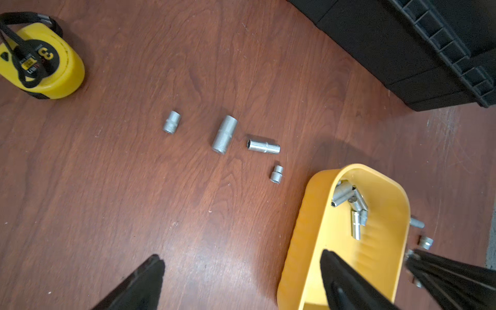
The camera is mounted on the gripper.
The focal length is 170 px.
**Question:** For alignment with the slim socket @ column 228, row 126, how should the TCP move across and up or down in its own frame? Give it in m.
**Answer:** The alignment correction needed for the slim socket @ column 228, row 126 in the gripper frame is 0.021 m to the left and 0.021 m up.

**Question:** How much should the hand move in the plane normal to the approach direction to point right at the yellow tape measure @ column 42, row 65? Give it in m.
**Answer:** Move the gripper 0.186 m to the left and 0.088 m up.

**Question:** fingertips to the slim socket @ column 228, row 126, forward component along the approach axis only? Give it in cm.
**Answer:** Close to 15.7 cm.

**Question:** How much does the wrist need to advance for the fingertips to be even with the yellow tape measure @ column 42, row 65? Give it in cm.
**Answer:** 11.7 cm or so.

